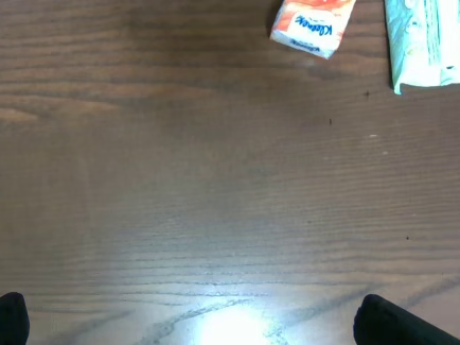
I'm trying to aim at the packet at [439, 53] — tell me the sideways and up/down shift.
(A) 20 cm right and 5 cm down (B) 20 cm left and 5 cm up (C) 20 cm right and 5 cm up (D) 20 cm left and 5 cm down
Answer: (C)
How should I move — left/right, up/down — so the gripper aims at the snack bag at [310, 24]?
(A) 9 cm left and 7 cm down (B) 9 cm left and 7 cm up (C) 9 cm right and 7 cm up (D) 9 cm right and 7 cm down
Answer: (C)
Suppose you drive the end effector forward by 40 cm. Would you still come up short of the snack bag at [310, 24]?
(A) Yes (B) No
Answer: (B)
How far should the end effector advance along its axis to be level with the packet at [439, 53]?
(A) 34 cm (B) 22 cm
Answer: (B)
